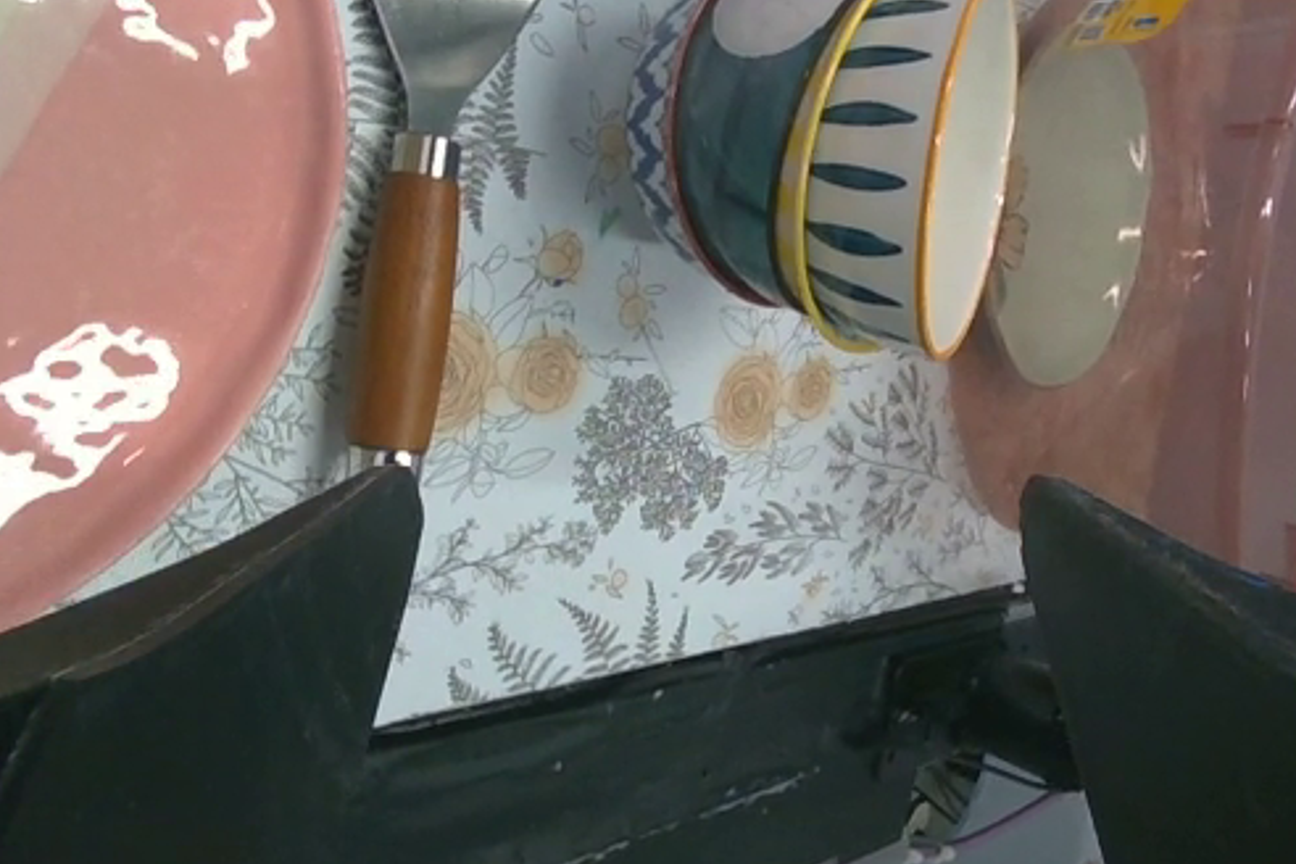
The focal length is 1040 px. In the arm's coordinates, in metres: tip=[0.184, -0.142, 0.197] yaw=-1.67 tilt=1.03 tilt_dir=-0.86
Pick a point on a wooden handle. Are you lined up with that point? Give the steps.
Wooden handle: pixel (404, 327)
Spot straight below the gripper: (195, 342)
Error right in the picture ~ 0.046 m
Error up in the picture ~ 0.001 m
Picture right, in the arm's axes = (cos(yaw), sin(yaw)) = (cos(-1.67), sin(-1.67)) = (-0.099, -0.995)
Picture up, in the arm's axes = (-sin(yaw), cos(yaw)) = (0.995, -0.099)
Move = error right * picture right + error up * picture up = 0.046 * (-0.099, -0.995) + 0.001 * (0.995, -0.099) = (-0.004, -0.046) m
New position = tip + move = (0.184, -0.142) + (-0.004, -0.046) = (0.180, -0.188) m
Length of the move = sqrt((-0.004)**2 + (-0.046)**2) = 0.046 m
Lined up (within 0.02 m)? 0.046 >= 0.02, so no
